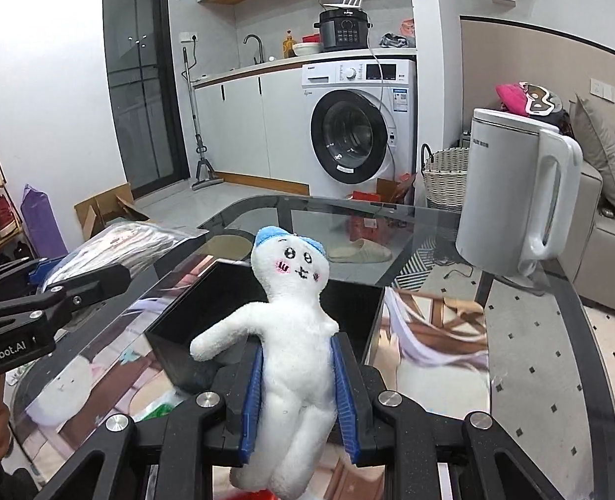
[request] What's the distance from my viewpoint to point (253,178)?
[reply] around 220.1 centimetres
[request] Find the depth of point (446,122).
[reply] around 120.8 centimetres
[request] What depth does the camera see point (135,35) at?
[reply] around 162.0 centimetres
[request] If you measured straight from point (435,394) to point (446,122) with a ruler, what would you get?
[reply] around 132.1 centimetres
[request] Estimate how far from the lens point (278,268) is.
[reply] around 13.0 centimetres
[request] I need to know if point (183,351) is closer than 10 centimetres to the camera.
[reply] no
